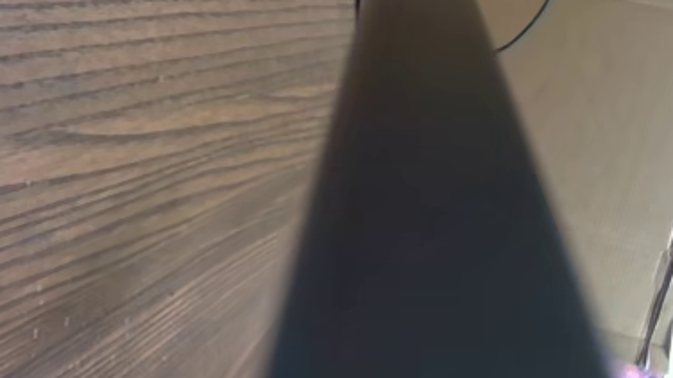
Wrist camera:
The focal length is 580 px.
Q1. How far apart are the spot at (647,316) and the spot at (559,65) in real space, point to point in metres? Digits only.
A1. 0.462

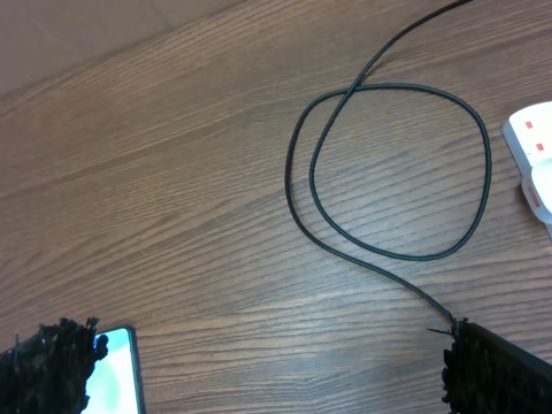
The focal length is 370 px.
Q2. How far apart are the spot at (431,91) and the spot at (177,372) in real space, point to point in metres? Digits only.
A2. 0.387

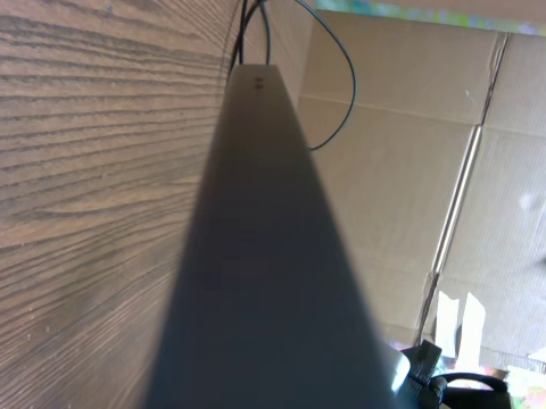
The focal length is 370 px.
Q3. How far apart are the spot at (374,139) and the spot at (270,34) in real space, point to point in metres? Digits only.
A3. 0.504

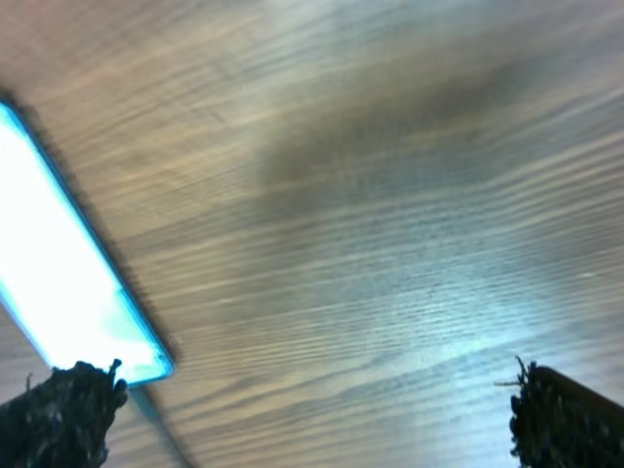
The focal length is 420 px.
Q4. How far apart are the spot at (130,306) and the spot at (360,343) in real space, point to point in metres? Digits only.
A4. 0.120

